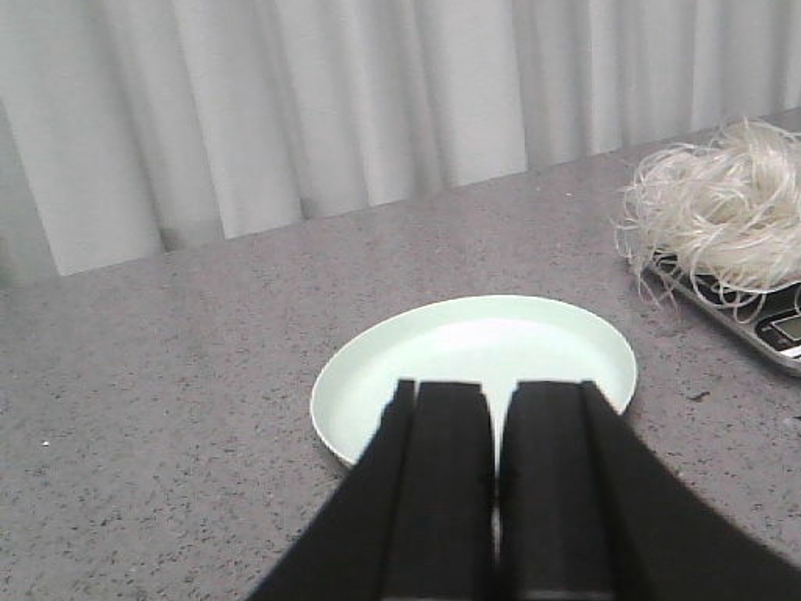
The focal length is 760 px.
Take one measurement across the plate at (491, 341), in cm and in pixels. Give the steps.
Real span ≈ 18.4 cm
Opposite edges: (312, 394), (631, 349)
Apparent span = √((631 - 312)² + (394 - 349)²) = 322 px
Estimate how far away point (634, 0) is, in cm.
84.2
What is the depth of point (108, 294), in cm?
64.3
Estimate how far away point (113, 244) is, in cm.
70.4
